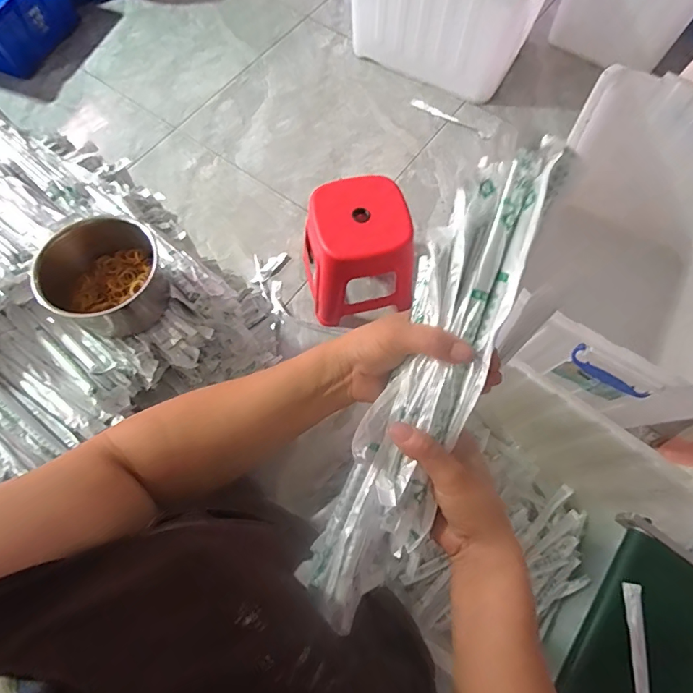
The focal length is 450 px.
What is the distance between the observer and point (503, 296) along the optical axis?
29.3 centimetres

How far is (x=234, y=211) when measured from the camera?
1522mm

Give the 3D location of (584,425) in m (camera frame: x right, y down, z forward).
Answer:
(0.475, 0.158, 0.897)

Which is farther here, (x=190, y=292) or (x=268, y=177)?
(x=268, y=177)

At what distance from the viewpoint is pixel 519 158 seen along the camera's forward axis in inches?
11.33

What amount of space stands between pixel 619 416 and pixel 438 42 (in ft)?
4.56

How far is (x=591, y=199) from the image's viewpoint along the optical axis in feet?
4.84

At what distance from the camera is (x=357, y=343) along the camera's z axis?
33.4cm

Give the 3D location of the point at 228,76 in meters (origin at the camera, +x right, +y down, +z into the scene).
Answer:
(-0.457, -1.051, 1.746)

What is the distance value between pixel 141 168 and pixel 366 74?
0.92 meters

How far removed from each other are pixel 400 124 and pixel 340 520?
169.4cm

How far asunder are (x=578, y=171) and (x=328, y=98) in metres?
0.95

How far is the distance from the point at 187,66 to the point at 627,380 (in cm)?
185.0

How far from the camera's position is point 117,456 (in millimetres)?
311

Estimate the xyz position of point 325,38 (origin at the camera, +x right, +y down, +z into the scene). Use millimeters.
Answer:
(-84, -1250, 1822)

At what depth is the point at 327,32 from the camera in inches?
71.88

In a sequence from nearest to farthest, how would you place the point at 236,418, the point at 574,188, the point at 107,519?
1. the point at 107,519
2. the point at 236,418
3. the point at 574,188

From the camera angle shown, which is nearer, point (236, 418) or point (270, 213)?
point (236, 418)

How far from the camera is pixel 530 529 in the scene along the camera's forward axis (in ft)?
3.44

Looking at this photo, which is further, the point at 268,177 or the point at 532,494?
the point at 268,177

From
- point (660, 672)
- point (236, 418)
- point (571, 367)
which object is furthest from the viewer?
point (571, 367)

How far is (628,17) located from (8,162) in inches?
76.64

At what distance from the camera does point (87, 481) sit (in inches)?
11.39
